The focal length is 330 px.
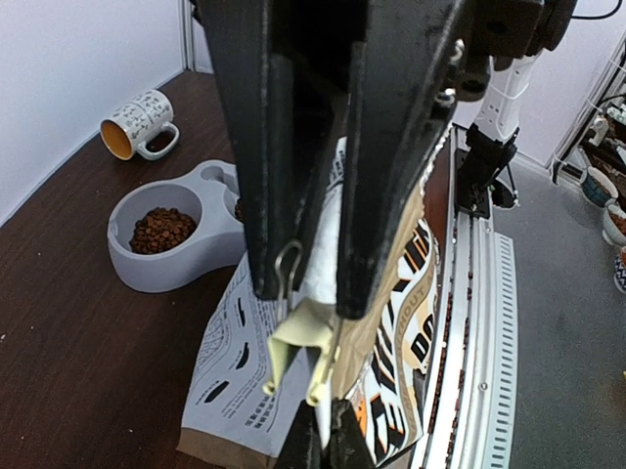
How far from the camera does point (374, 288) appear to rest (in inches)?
2.58

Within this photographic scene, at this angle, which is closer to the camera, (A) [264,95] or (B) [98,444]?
(A) [264,95]

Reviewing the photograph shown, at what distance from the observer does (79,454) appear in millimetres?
237

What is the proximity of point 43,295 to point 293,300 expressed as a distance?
1.499 ft

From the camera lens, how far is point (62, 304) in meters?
0.34

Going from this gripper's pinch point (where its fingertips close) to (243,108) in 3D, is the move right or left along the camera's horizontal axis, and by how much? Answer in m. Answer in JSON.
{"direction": "left", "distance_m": 0.017}

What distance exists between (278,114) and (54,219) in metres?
0.55

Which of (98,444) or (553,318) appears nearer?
(98,444)

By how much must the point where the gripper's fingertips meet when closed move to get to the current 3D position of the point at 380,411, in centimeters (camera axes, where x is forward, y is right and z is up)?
(4.2, 2.5, -2.3)

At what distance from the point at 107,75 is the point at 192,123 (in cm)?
23.9

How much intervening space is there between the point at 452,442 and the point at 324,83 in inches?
15.05

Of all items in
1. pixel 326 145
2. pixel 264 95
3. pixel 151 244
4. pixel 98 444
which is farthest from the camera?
pixel 151 244

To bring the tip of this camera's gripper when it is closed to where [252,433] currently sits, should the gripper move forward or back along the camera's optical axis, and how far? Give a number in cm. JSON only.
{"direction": "forward", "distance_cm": 1.9}

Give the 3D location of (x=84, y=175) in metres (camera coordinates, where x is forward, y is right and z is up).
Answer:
(0.478, -0.425, 0.125)

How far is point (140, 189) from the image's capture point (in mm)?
407

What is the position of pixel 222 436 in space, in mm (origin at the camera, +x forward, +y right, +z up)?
(117, -41, -79)

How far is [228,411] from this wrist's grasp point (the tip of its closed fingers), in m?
0.06

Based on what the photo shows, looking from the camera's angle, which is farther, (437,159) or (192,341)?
(437,159)

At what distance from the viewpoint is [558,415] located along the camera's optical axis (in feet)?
1.07

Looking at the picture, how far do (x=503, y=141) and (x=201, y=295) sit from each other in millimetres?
494

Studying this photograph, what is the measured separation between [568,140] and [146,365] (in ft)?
3.06

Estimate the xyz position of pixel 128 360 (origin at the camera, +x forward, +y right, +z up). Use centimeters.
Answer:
(31.5, -21.9, -13.1)

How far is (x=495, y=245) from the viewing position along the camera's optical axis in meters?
0.50

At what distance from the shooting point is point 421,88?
0.05 meters

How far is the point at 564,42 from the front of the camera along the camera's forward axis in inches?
18.60

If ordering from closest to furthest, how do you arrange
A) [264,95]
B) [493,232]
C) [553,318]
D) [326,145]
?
[264,95] → [326,145] → [553,318] → [493,232]

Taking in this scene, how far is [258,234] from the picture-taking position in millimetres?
69
